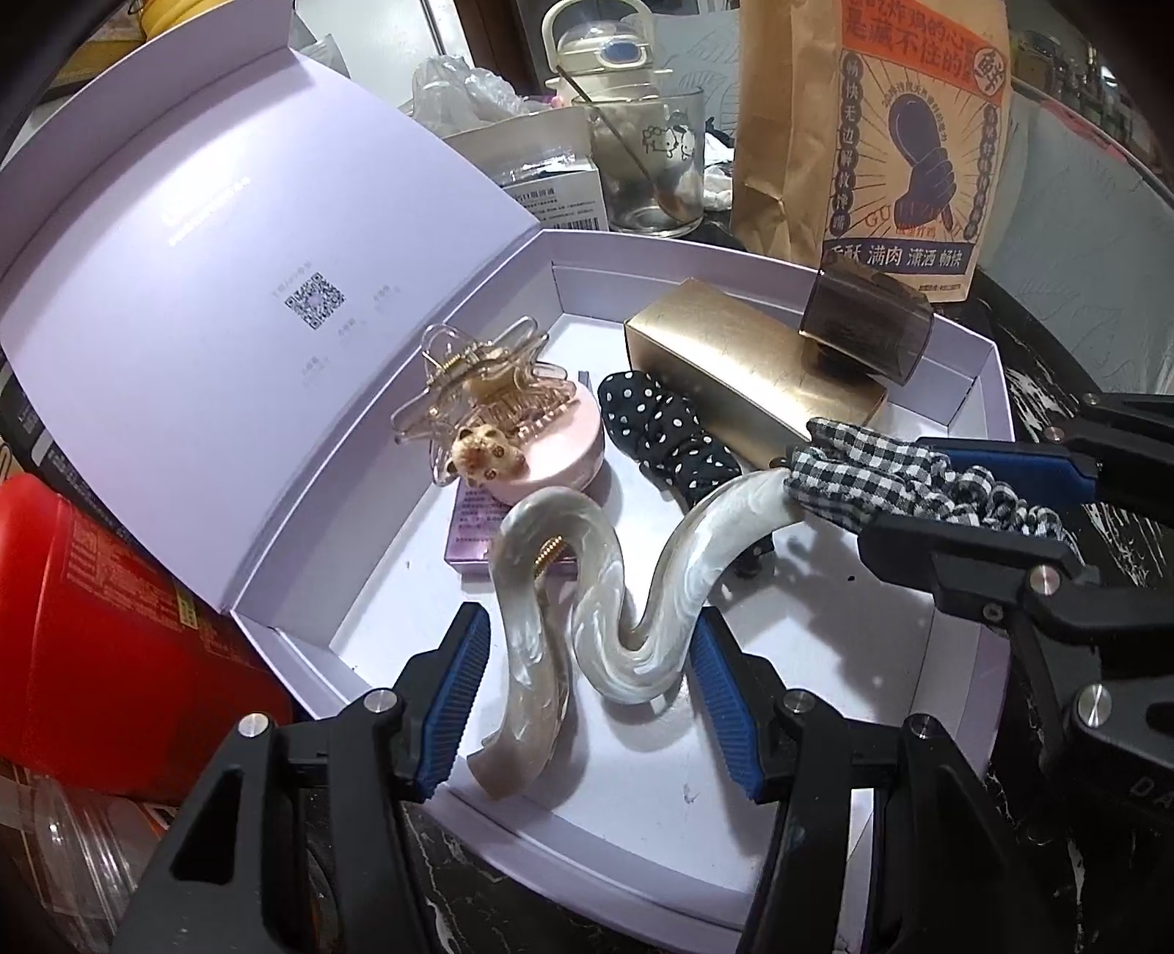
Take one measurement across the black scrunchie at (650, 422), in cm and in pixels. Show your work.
Actual size ≈ 2.9 cm
Edge pixels: (634, 458), (692, 410)
Size in the image = √((692 - 634)² + (458 - 410)²) = 75 px
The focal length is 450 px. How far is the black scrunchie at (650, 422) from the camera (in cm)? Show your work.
Distance from the camera = focal length × actual size / size in the image = 450 × 2.9 / 75 = 17.4 cm
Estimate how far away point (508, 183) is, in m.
0.219
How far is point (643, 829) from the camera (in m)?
0.114
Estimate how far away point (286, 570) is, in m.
0.135
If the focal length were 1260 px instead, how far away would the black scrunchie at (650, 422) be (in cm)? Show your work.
Distance from the camera = focal length × actual size / size in the image = 1260 × 2.9 / 75 = 48.7 cm
